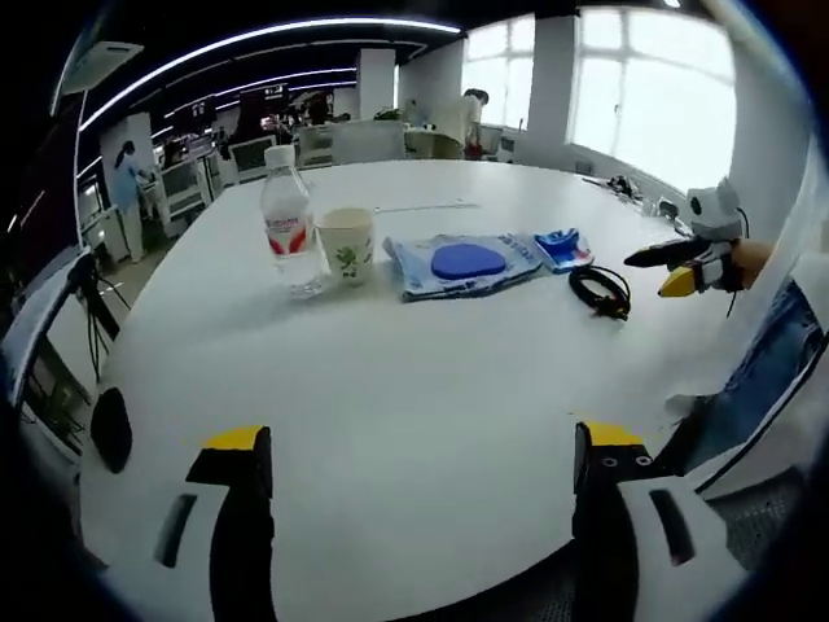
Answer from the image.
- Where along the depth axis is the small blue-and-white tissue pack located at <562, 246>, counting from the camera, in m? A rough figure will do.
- approx. 0.42 meters
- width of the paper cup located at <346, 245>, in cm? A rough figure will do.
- approx. 6 centimeters
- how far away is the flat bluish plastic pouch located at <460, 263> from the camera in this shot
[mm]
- approx. 356 millimeters
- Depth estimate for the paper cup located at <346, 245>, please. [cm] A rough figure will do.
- approx. 29 centimeters
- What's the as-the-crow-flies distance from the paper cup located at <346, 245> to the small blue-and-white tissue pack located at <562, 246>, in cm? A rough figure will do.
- approx. 35 centimeters
